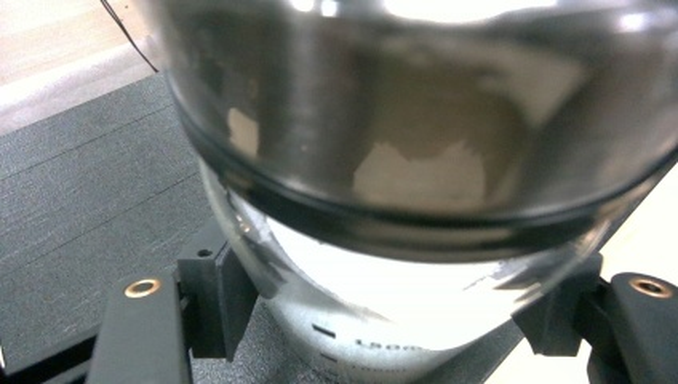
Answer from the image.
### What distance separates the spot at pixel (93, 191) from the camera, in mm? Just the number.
162

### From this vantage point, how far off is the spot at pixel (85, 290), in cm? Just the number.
13.4

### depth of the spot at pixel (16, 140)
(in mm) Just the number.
185

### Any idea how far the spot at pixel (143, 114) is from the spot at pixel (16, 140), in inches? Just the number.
2.6

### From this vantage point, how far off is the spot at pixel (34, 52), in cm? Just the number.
100.3

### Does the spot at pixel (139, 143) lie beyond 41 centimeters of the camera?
no

